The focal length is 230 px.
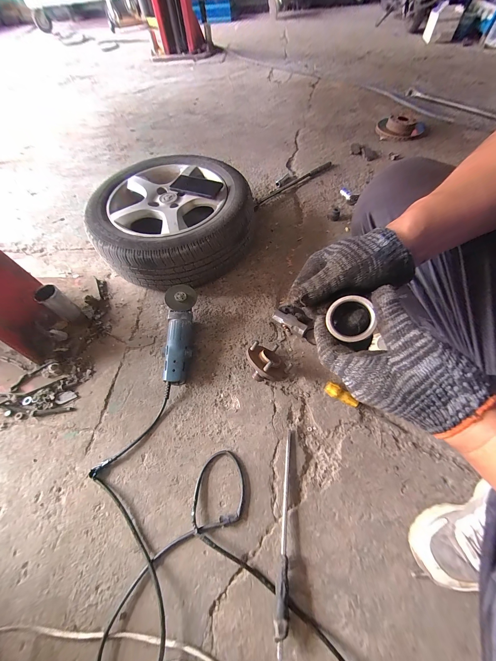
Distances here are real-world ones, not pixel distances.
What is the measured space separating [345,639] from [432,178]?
2.353 ft

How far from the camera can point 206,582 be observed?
1.378ft

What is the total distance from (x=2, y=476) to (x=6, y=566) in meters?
0.167

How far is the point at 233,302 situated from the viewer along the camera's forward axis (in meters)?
0.729

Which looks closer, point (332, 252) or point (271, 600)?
point (332, 252)

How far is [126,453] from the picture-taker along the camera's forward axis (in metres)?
0.525

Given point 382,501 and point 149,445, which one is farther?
point 149,445

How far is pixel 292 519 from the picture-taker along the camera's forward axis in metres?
0.461

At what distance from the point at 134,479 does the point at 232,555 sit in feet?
0.805

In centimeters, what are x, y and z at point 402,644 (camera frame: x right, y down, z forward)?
(24.8, 50.4, 37.3)

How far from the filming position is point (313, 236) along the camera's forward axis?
85.6 centimetres

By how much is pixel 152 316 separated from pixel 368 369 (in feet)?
2.139

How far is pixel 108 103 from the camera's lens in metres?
1.543

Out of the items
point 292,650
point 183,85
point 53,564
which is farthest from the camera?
point 183,85

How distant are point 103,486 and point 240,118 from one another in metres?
1.879

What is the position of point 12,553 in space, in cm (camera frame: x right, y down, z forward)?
(-45.8, 43.4, 45.1)

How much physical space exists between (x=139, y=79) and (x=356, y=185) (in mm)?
2053

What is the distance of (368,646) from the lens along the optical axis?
371 millimetres

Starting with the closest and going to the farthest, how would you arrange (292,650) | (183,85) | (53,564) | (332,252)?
1. (332,252)
2. (292,650)
3. (53,564)
4. (183,85)

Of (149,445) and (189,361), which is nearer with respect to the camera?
(149,445)

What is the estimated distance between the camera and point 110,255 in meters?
0.656

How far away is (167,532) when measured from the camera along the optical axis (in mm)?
454

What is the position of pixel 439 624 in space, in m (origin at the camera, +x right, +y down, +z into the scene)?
(0.315, 0.484, 0.383)
